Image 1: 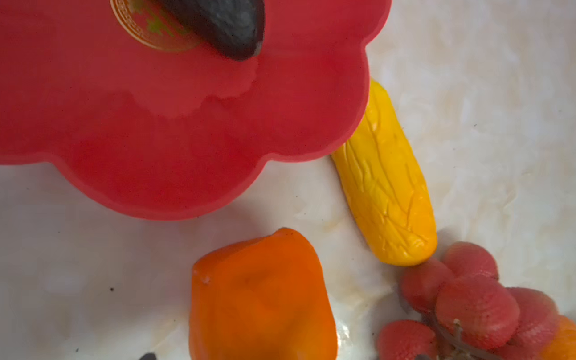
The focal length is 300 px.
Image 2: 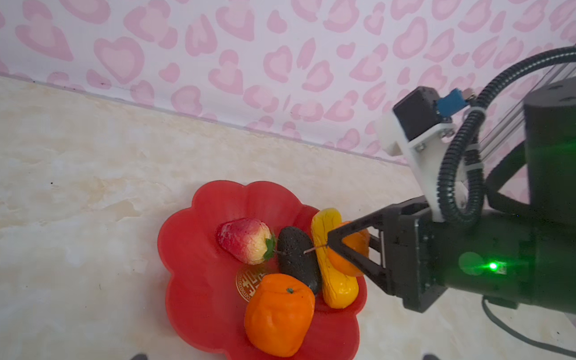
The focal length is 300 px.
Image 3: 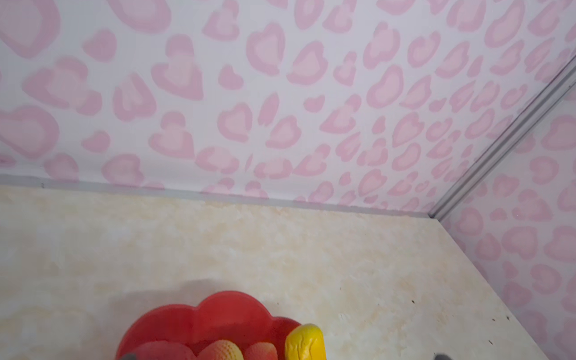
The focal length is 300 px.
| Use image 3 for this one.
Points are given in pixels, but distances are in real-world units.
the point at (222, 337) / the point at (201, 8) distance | 36 centimeters. |
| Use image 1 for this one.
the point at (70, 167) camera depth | 11 centimeters. |
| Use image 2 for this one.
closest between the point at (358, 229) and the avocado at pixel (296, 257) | The point at (358, 229). |
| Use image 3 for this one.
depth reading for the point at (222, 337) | 32 centimeters. |
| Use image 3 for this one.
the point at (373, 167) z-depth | 65 centimeters. |
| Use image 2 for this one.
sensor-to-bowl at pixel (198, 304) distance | 30 centimeters. |
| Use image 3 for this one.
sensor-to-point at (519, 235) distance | 70 centimeters. |
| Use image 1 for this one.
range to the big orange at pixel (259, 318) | 11 centimeters. |
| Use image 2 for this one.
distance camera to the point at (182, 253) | 33 centimeters. |
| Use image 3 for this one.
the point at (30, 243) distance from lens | 33 centimeters. |
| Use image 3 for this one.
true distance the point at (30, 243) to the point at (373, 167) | 58 centimeters. |
